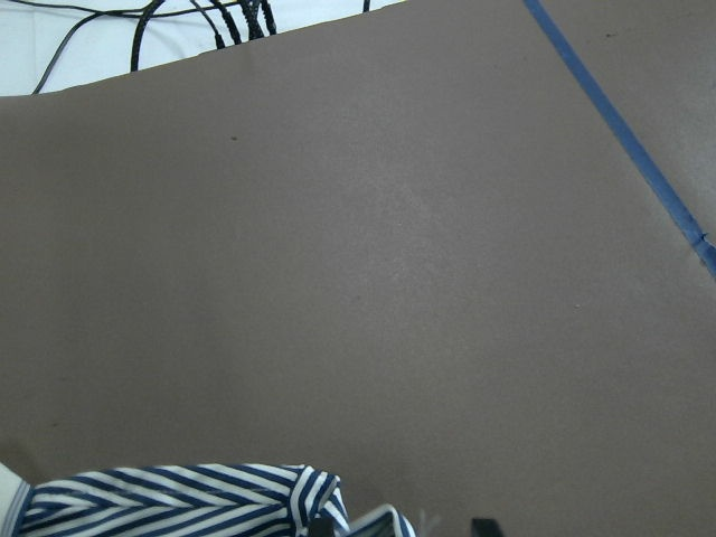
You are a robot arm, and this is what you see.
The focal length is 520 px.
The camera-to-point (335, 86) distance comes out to thirty-two centimetres.
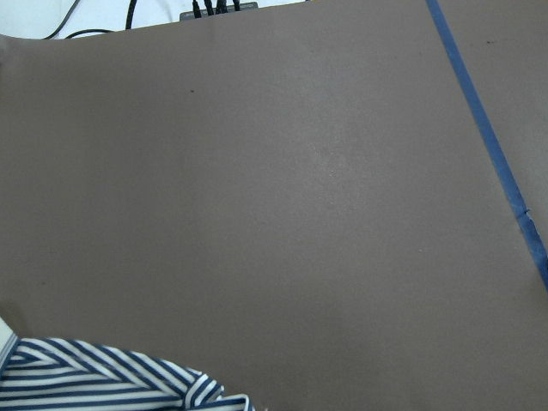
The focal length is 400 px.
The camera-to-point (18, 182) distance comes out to twenty-nine centimetres.
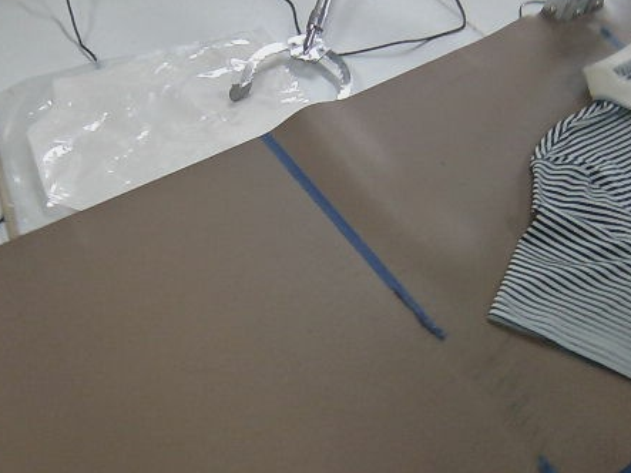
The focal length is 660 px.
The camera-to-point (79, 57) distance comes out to eighty-three centimetres.
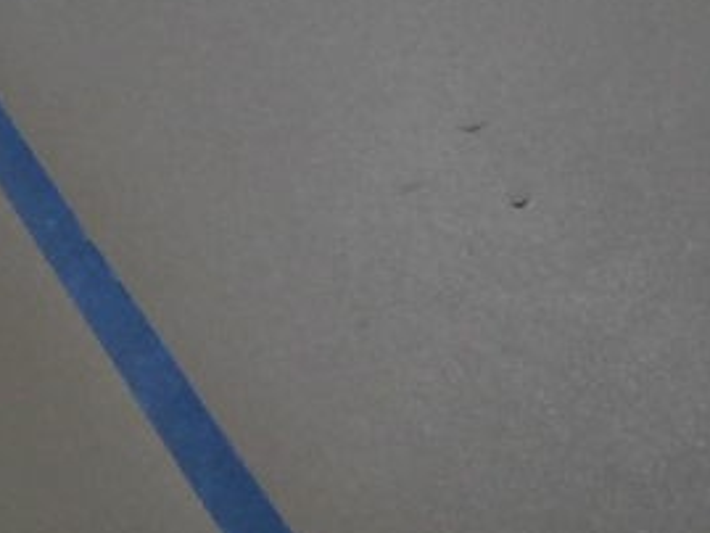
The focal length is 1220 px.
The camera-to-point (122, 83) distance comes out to twenty-eight centimetres.
